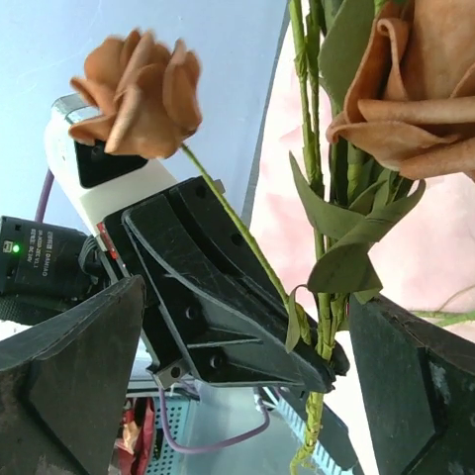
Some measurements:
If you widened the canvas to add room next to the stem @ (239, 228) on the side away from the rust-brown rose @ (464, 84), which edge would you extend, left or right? left
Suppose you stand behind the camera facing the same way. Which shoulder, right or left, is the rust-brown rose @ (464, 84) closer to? right
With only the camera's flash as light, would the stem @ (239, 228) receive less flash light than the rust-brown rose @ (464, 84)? yes
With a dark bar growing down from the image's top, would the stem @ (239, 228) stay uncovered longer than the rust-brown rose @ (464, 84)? yes
